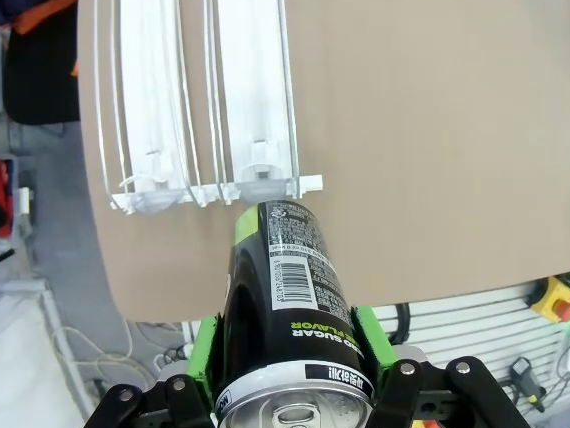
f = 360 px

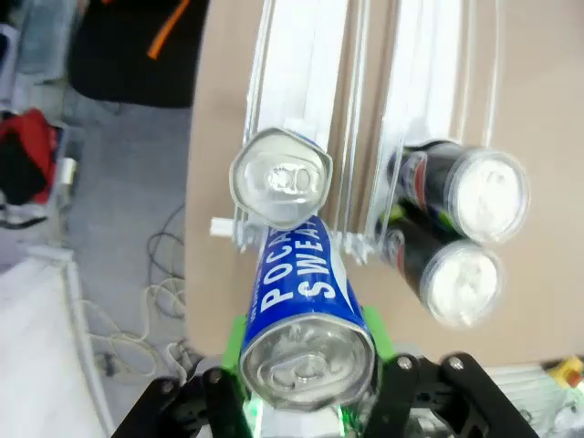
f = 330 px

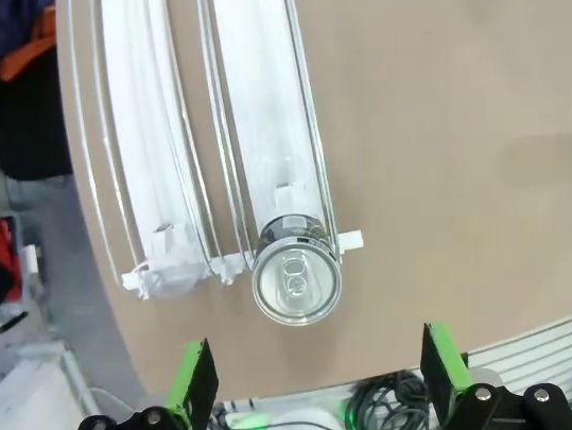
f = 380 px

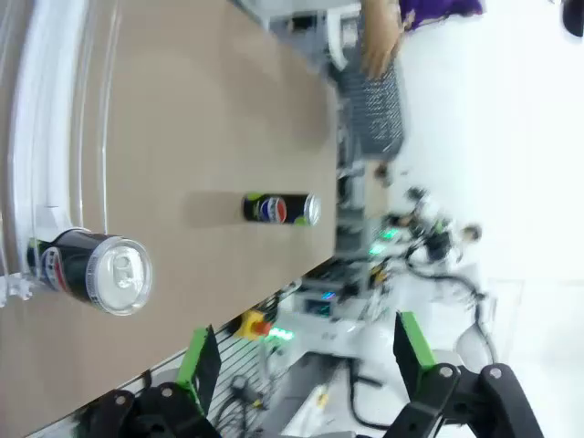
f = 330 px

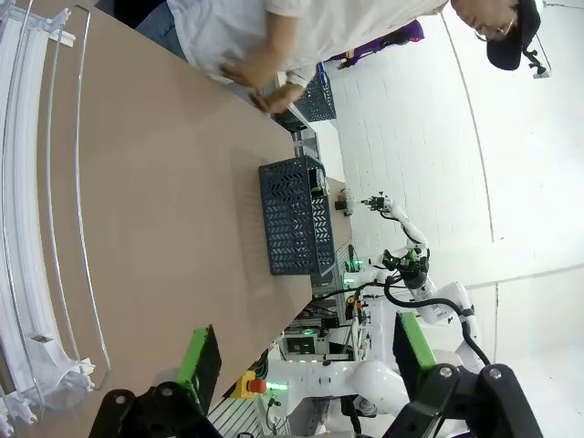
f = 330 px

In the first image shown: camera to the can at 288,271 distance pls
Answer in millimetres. 146
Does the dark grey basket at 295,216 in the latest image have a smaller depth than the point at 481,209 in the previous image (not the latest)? Yes
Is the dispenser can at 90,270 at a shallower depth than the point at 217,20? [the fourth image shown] Yes
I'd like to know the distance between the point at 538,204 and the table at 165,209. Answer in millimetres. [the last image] 4453
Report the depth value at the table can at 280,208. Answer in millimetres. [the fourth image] 580
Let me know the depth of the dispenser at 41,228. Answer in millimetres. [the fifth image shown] 253
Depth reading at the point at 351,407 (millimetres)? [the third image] 546
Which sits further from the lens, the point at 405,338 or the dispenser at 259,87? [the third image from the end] point at 405,338
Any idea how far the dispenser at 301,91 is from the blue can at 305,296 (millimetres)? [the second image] 219
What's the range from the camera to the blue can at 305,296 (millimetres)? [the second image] 118
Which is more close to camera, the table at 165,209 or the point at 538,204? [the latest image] table at 165,209
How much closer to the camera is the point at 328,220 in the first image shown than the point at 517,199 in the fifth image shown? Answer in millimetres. 3088
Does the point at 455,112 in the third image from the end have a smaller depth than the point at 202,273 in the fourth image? Yes
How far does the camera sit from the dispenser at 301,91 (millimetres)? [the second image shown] 281
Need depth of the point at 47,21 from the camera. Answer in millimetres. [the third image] 718
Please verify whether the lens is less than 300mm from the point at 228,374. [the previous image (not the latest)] No
